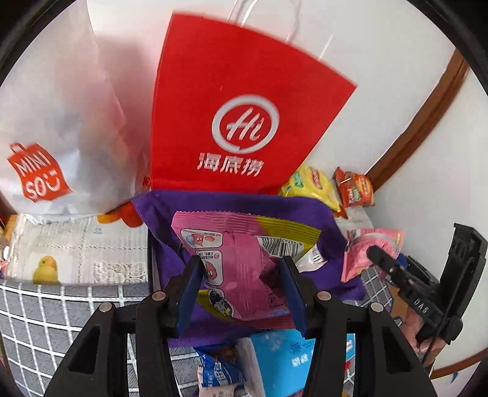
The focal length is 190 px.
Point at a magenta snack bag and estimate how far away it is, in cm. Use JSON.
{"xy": [238, 265], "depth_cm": 10.5}
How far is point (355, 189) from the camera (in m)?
0.481
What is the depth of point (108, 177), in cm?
19.2
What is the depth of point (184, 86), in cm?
15.1
